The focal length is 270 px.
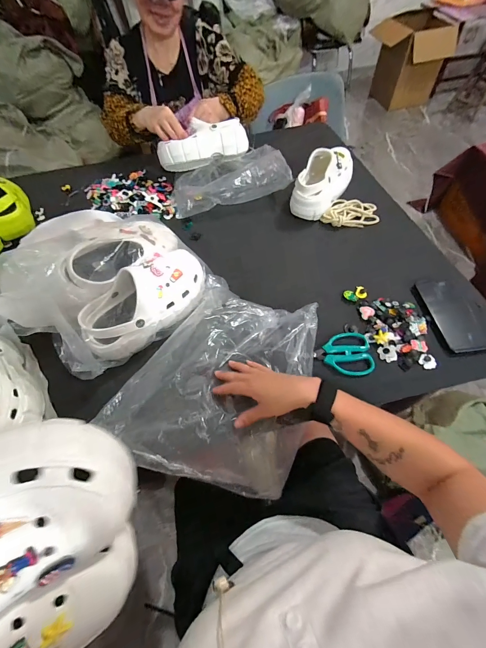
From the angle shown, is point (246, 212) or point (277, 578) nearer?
point (277, 578)

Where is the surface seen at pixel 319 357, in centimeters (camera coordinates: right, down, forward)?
(14.0, 6.1, 49.9)

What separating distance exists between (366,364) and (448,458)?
0.186 meters

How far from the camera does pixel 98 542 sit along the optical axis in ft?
0.810

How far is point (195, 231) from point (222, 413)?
49.6 cm

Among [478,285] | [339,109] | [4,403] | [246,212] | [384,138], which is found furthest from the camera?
[384,138]

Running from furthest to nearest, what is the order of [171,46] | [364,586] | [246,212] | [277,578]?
[171,46], [246,212], [277,578], [364,586]

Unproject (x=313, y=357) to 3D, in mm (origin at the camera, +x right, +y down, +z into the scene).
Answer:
(130, 61, 499)

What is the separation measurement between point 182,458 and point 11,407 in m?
0.285

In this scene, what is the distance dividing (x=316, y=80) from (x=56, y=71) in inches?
76.87

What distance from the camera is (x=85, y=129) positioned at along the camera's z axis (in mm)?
2197

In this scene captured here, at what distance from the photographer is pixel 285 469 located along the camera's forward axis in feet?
1.525

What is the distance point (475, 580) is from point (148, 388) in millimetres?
442

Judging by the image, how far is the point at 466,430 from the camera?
3.077 ft

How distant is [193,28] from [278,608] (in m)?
1.360

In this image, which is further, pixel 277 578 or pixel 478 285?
pixel 478 285

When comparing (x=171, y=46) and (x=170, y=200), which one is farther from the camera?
(x=171, y=46)

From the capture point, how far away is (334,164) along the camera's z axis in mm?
678

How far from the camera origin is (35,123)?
198.4 centimetres

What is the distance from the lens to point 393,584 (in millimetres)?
228

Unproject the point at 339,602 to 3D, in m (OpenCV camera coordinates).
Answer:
(0.080, 0.232, 0.227)

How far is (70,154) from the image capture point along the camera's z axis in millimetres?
2021

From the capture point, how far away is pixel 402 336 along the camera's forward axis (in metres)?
0.509
